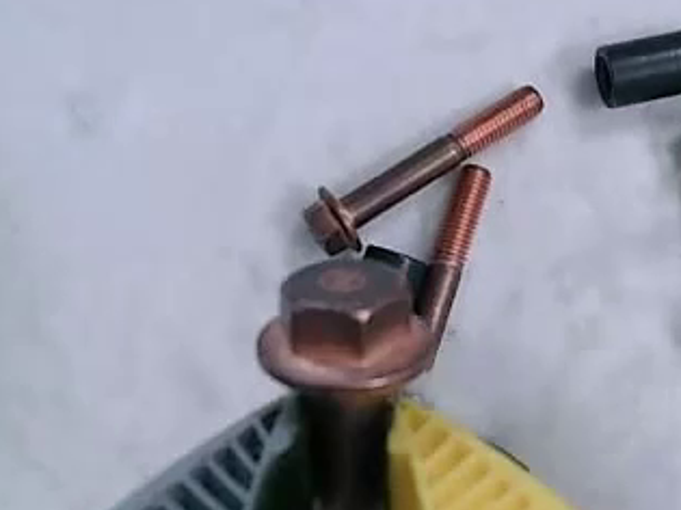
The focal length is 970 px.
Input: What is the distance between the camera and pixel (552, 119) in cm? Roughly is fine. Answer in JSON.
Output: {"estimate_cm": 27}
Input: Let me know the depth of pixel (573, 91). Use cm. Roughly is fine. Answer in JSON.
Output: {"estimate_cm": 27}
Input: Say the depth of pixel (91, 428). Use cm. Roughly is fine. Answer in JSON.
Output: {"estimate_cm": 28}
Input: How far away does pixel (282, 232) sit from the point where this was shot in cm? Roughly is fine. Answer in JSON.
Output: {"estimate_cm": 28}
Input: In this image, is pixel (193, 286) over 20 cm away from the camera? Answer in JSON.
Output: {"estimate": true}
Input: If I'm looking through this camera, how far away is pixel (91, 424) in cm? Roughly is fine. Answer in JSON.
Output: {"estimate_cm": 28}
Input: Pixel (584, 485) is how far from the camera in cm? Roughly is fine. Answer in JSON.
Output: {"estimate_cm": 27}
